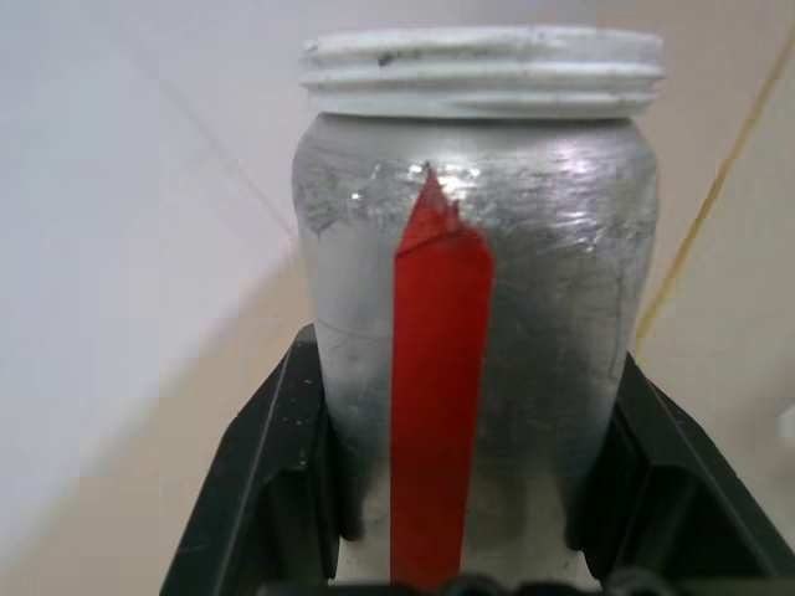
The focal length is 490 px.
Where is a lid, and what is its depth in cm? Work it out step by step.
Location: (406, 81)
Opposite edges: (303, 72), (662, 72)
Apparent size = 662 - 303 = 359 px
Actual size ≈ 4.2 cm
Distance = focal length × actual size / apparent size = 490 × 4.2 / 359 = 5.7 cm
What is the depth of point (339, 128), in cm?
5.8
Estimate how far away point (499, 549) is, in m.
0.066
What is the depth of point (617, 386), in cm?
6.4
